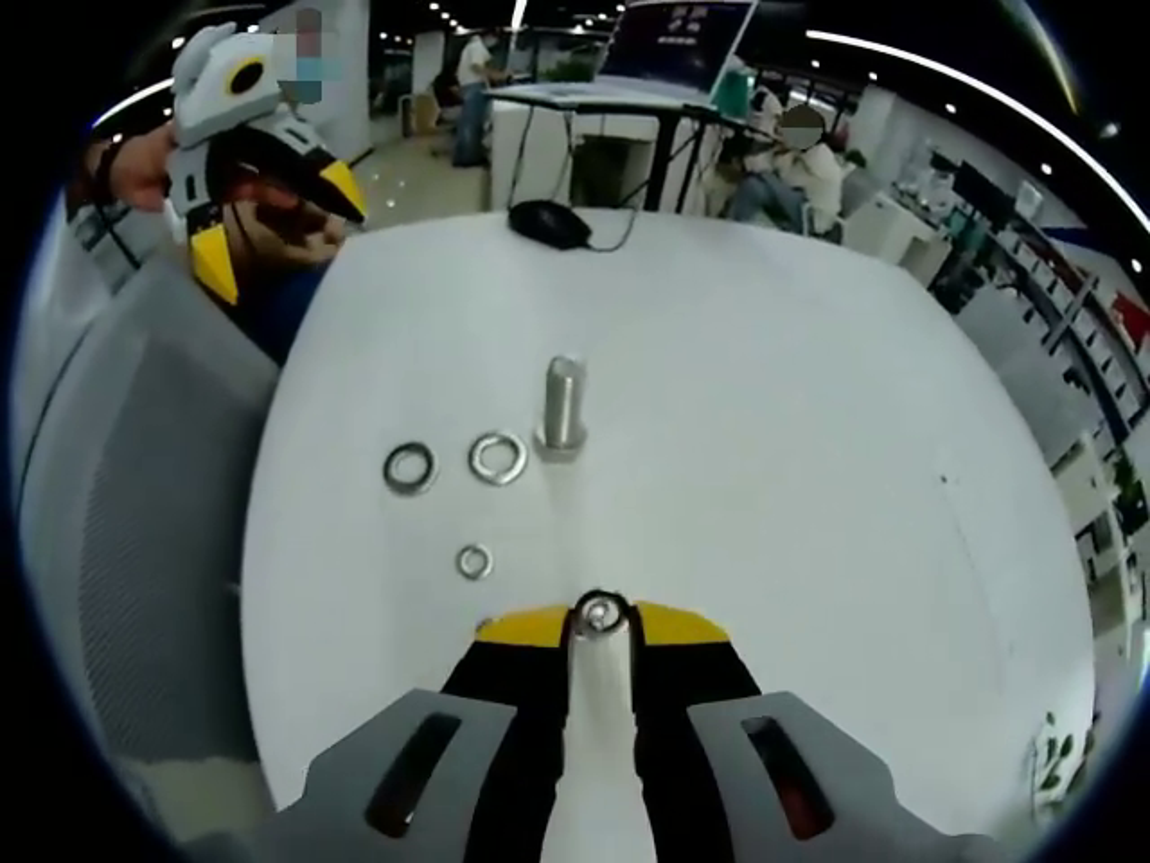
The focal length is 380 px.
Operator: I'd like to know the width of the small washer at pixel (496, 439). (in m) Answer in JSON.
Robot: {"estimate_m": 0.035}
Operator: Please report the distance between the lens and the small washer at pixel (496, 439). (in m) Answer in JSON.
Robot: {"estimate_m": 0.233}
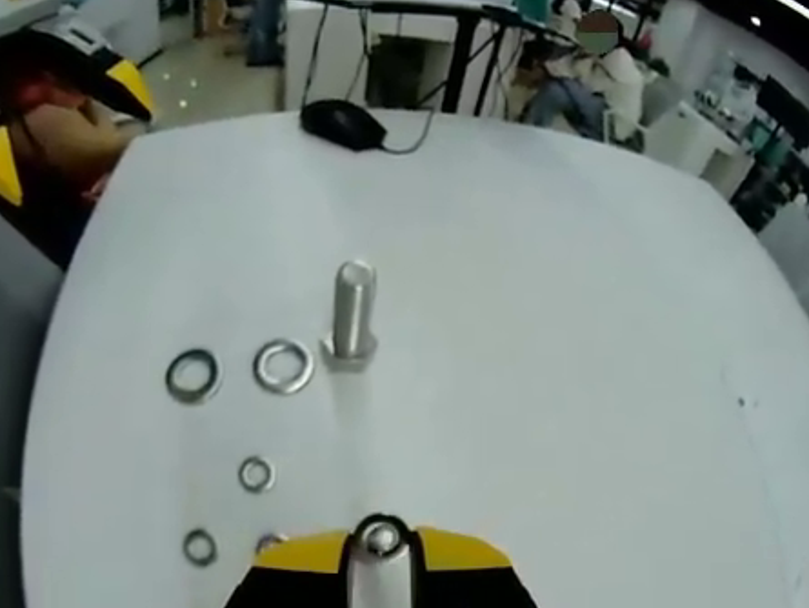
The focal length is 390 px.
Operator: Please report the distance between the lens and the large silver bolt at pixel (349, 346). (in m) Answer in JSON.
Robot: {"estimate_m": 0.212}
